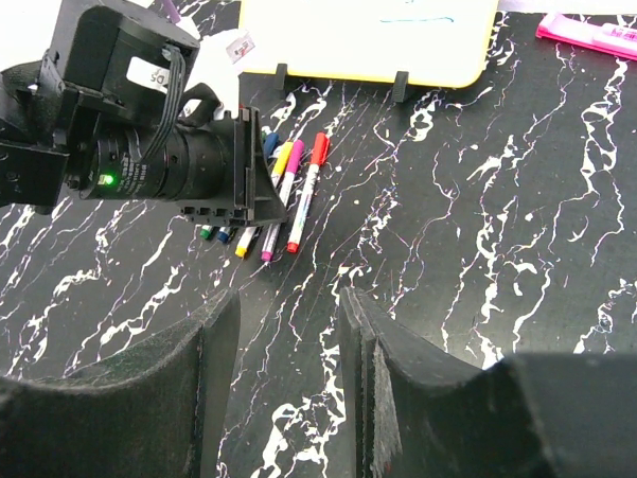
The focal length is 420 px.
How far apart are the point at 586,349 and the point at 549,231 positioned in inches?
3.88

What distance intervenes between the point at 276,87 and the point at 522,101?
0.870ft

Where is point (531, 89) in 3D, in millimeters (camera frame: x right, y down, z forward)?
(213, -150, 421)

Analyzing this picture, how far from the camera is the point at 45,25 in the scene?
0.633 meters

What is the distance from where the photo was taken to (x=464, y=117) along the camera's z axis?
42.8cm

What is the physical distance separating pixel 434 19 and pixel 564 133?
16.9cm

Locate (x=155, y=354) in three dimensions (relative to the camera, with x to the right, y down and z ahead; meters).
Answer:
(-0.033, 0.023, 0.082)

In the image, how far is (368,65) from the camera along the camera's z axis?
453 millimetres

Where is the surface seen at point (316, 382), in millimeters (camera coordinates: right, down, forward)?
(-2, 119, 345)

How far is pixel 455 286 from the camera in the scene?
35.0cm

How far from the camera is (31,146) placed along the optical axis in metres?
0.214

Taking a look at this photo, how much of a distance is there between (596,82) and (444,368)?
0.445 metres

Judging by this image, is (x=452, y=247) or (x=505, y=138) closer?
(x=452, y=247)

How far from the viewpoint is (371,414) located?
3.51 inches

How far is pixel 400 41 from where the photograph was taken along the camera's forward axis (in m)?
0.438

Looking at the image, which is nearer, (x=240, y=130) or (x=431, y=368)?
(x=431, y=368)

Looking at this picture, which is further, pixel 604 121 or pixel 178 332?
pixel 604 121

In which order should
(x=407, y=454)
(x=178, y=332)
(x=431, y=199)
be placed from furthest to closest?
(x=431, y=199)
(x=178, y=332)
(x=407, y=454)

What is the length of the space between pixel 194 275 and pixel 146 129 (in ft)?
0.651

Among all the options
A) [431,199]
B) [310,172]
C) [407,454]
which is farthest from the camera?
[310,172]

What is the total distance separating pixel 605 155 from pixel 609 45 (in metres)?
0.125

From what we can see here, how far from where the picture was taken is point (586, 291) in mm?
319

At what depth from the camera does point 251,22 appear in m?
0.512
